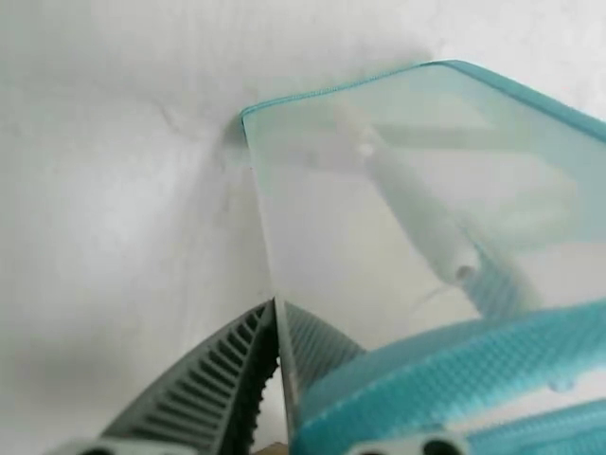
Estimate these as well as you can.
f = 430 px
Along the camera's viewing axis, the surface at (136, 218) is 10.1 in out.
In the depth comparison of the surface at (593, 103) and the surface at (27, 434), the closer one is the surface at (593, 103).
The camera's distance to the surface at (194, 266) comes out to 10.3 in.
Out of the surface at (294, 66) and the surface at (50, 418), the one further from the camera is the surface at (50, 418).
Straight-line distance, the surface at (593, 103) to the surface at (27, 434): 16.1 in.
The vector from the surface at (50, 418) to the surface at (294, 66) has a length of 10.8 in.
A straight line from the surface at (136, 218) to the surface at (194, 266) would be 1.8 in long.
